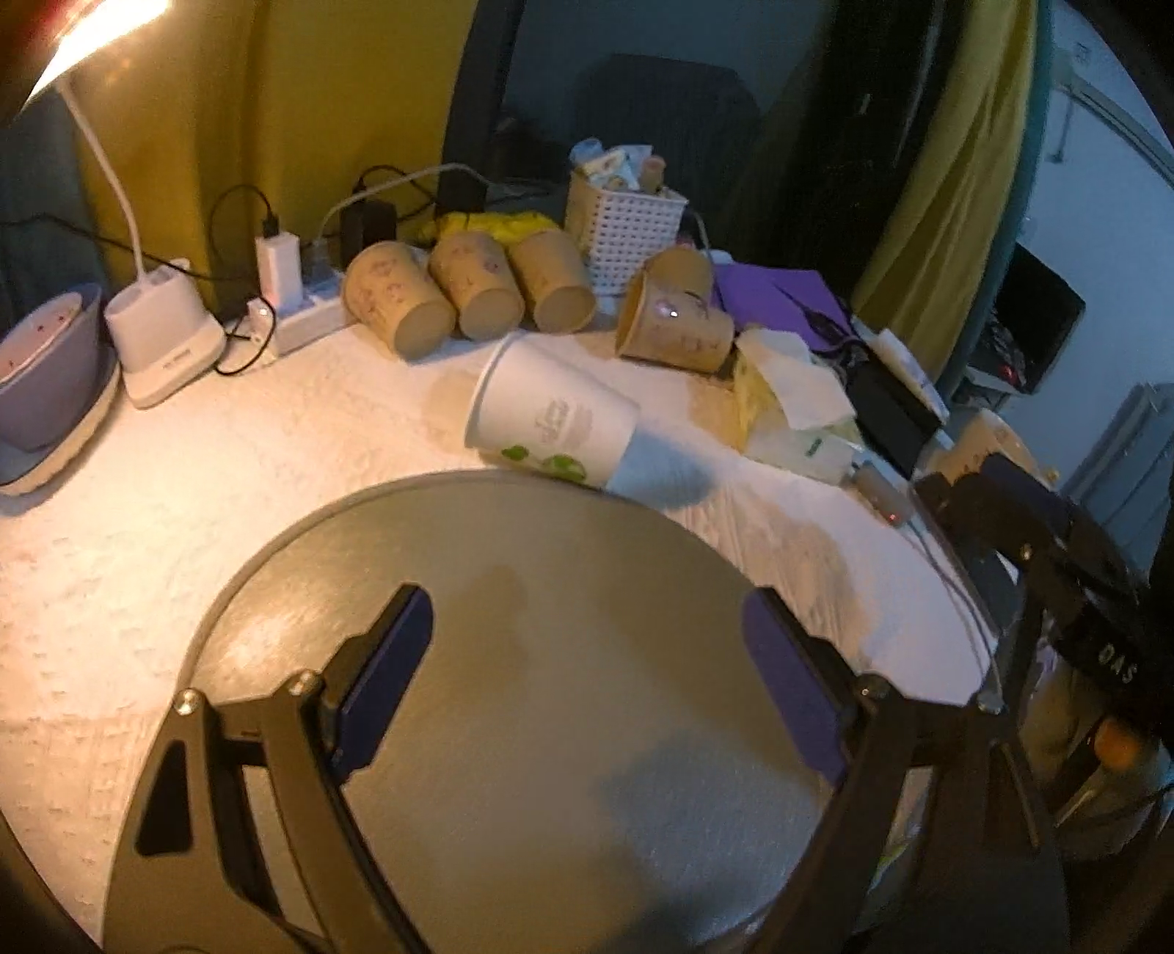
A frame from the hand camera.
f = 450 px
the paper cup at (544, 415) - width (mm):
59
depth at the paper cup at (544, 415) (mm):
224
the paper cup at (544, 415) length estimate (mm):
82
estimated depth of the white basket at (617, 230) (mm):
389
